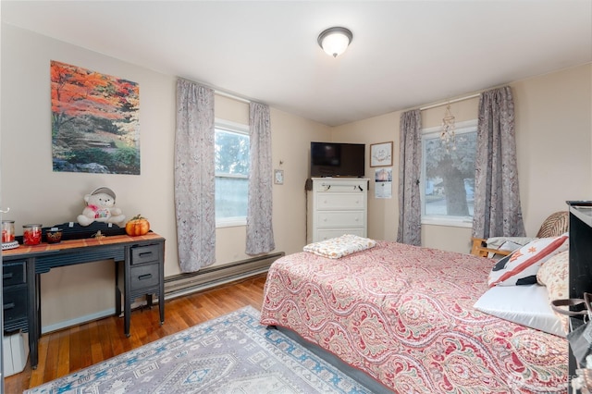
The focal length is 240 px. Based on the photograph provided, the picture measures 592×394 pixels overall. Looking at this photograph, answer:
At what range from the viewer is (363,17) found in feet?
5.80

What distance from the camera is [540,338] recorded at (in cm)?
92

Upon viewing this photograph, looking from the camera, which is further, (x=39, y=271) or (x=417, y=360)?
(x=39, y=271)

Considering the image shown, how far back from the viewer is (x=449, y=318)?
111cm

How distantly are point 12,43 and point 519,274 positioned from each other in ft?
12.5

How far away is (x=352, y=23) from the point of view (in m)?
1.83

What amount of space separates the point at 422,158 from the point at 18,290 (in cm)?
432

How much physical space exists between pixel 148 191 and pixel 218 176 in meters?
0.87

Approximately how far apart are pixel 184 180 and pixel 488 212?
11.7ft

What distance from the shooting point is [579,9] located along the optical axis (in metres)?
1.67

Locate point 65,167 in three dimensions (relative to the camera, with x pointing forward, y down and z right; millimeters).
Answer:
(2119, -254, -2012)

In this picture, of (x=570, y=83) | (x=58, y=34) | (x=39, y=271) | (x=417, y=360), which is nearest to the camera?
(x=417, y=360)

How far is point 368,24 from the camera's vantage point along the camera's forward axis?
1.84 meters

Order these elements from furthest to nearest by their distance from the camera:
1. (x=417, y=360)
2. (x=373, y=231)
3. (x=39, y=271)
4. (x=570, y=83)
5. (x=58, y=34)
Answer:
(x=373, y=231), (x=570, y=83), (x=58, y=34), (x=39, y=271), (x=417, y=360)

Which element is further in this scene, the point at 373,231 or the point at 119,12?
the point at 373,231

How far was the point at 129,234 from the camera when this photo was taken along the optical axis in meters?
2.29

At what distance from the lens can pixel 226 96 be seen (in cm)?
317

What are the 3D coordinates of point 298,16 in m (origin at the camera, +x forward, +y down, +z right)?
(1.76, -1.31, 0.02)

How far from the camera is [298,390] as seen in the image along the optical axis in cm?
146

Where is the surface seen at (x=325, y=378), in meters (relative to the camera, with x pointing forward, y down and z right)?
(1.54, 1.15, 0.18)

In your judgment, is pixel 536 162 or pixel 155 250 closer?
pixel 155 250

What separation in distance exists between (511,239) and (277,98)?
3.14m

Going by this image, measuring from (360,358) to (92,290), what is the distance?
2.44 metres
